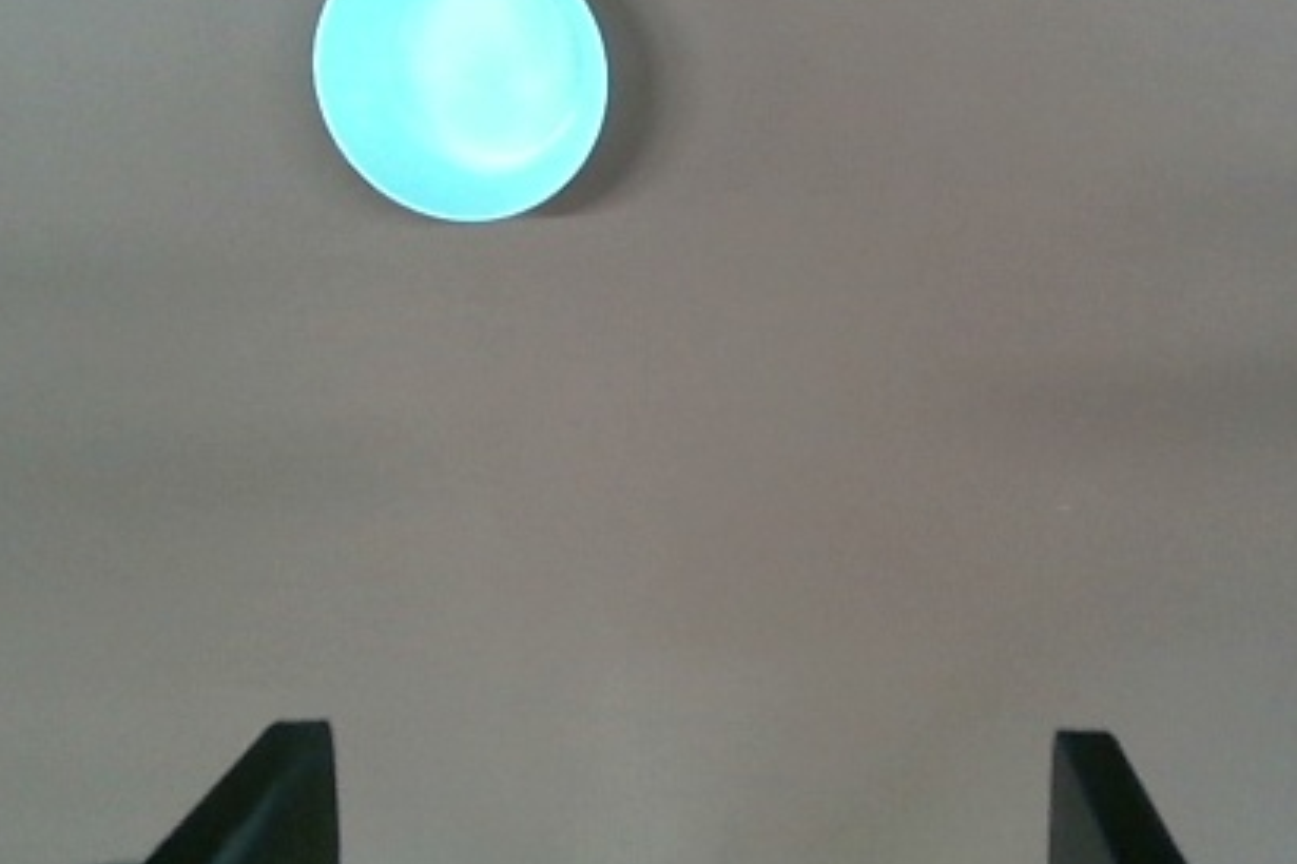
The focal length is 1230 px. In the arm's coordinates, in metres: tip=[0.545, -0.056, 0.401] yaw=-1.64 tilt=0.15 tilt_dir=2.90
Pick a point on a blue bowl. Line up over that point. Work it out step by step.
Blue bowl: pixel (457, 45)
Spot straight below the gripper: (775, 207)
Error right in the picture ≈ -0.138 m
Error up in the picture ≈ 0.074 m
Picture right, in the arm's axes = (cos(yaw), sin(yaw)) = (cos(-1.64), sin(-1.64)) = (-0.069, -0.998)
Picture up, in the arm's axes = (-sin(yaw), cos(yaw)) = (0.998, -0.069)
Move = error right * picture right + error up * picture up = -0.138 * (-0.069, -0.998) + 0.074 * (0.998, -0.069) = (0.083, 0.133) m
Target = tip + move = (0.545, -0.056) + (0.083, 0.133) = (0.628, 0.077) m
Length of the move = sqrt(0.083^2 + 0.133^2) = 0.157 m
Lined up before moving (within 0.02 m)? 0.157 >= 0.02, so no
